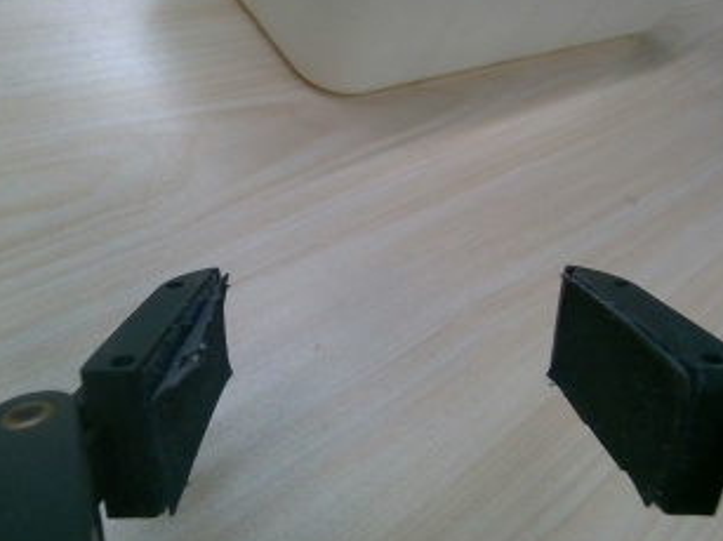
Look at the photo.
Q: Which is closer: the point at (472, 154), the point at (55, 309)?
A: The point at (55, 309)
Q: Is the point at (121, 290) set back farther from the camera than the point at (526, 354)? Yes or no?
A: No
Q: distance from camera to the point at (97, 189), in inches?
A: About 6.5 in
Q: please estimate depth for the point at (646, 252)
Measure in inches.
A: About 9.1 in
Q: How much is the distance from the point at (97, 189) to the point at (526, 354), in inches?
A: About 6.2 in
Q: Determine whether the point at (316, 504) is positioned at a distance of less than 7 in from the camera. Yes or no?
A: Yes
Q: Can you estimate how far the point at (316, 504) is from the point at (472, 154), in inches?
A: About 6.4 in
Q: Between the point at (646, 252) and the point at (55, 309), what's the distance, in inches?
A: About 9.2 in
